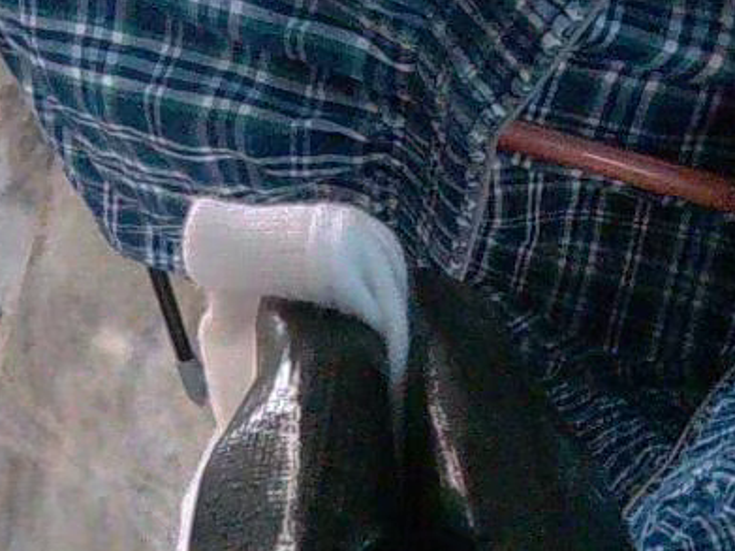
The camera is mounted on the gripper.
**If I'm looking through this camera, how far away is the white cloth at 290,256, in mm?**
About 73 millimeters.

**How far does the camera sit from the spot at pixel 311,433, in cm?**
Approximately 6.2 centimeters.

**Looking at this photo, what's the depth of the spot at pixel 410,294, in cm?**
7.8 centimeters, roughly.

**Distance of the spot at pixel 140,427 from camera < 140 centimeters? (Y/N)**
Y.

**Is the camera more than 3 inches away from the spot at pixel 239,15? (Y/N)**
Y.

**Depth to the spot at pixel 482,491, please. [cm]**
I'd estimate 6.0 centimeters.

